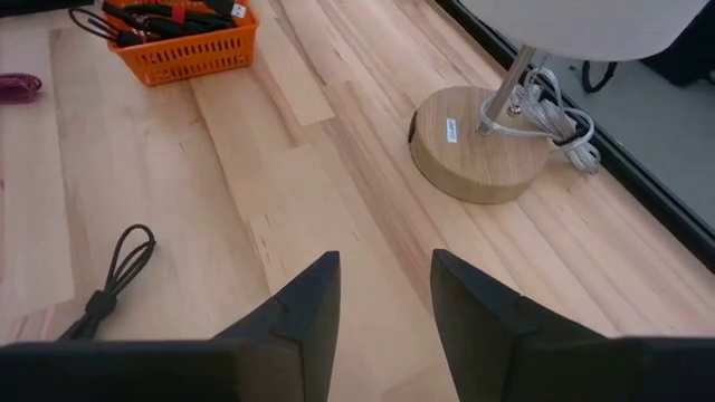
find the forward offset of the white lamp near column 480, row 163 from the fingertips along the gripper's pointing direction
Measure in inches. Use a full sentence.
The white lamp near column 480, row 163 lies ahead of the gripper tips, along the gripper axis, by 9.7 inches.

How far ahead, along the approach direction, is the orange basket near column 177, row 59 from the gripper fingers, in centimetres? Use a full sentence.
The axial distance from the jaws to the orange basket near column 177, row 59 is 32.3 centimetres.

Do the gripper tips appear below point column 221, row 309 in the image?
No.

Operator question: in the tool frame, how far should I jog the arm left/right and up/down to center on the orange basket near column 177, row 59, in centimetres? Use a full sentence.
The alignment correction needed for the orange basket near column 177, row 59 in the gripper frame is 20.3 centimetres left and 6.5 centimetres up.

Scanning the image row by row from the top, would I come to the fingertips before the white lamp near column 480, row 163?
No.

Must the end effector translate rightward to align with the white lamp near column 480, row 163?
yes

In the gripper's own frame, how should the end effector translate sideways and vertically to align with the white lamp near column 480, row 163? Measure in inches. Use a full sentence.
Aligning the claw with the white lamp near column 480, row 163 in the gripper's own frame takes 4.4 inches right and 1.2 inches down.

